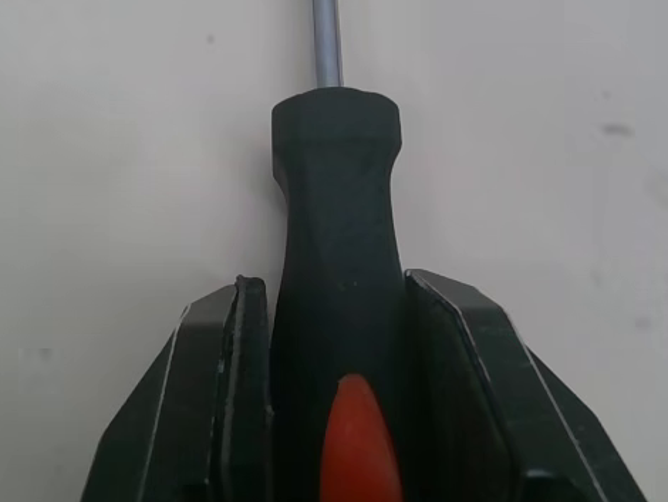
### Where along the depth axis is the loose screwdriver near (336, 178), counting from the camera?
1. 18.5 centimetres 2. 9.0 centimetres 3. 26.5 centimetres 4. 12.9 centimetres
2

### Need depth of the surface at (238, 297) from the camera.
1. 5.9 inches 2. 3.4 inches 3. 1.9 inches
2

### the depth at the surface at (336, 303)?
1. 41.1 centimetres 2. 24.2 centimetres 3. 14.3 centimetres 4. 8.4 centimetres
4

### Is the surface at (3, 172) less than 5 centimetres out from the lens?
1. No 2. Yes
1

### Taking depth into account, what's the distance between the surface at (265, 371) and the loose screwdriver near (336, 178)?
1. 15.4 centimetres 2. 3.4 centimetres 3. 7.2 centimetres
2

